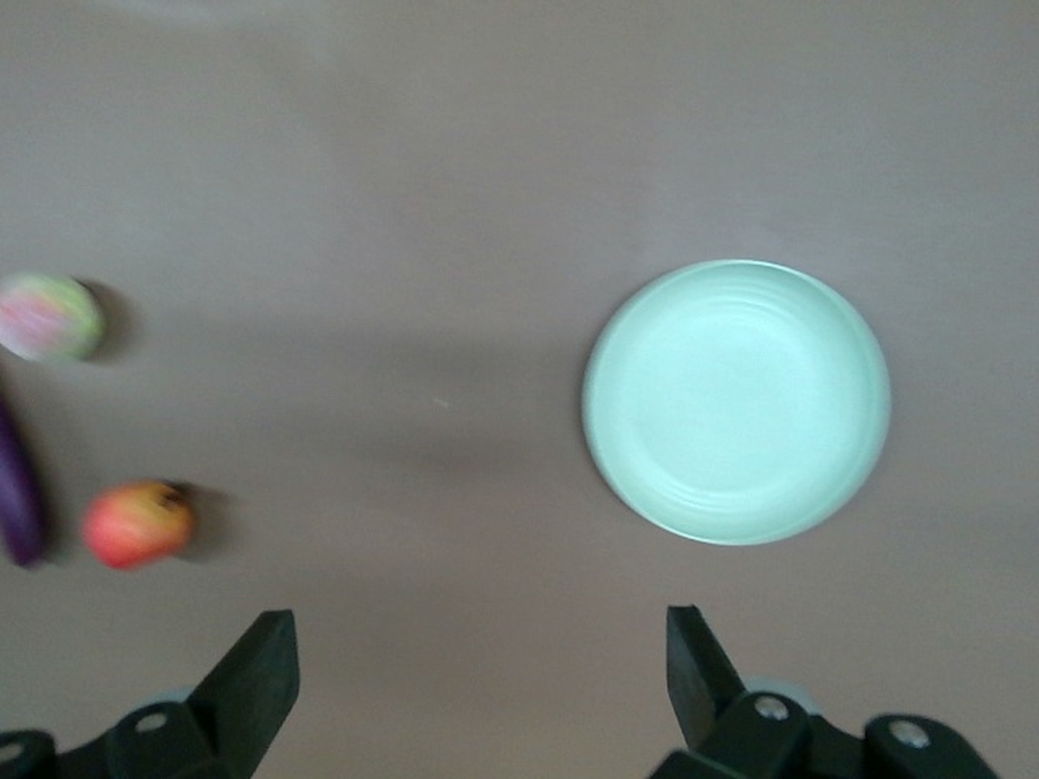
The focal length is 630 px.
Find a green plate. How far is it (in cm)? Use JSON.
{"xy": [737, 393], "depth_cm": 50.6}
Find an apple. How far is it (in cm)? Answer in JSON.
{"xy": [138, 523], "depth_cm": 53.8}
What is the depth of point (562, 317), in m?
0.522
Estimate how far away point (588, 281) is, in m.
0.515
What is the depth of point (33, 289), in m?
0.520
